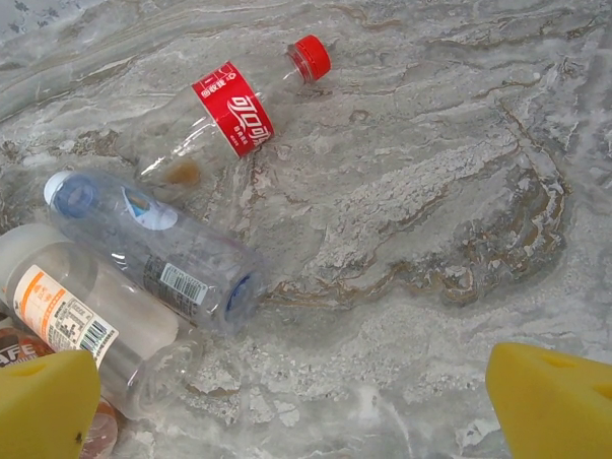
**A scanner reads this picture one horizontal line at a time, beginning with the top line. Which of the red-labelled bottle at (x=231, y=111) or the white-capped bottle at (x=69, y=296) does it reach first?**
The red-labelled bottle.

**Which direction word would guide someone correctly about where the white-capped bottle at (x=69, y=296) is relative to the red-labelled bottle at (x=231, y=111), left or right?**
Left.

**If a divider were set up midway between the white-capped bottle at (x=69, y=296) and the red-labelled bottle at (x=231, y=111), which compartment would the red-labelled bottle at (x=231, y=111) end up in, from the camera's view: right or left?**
Right.

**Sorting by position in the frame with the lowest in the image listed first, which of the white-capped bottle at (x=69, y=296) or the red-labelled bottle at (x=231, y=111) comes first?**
The white-capped bottle.

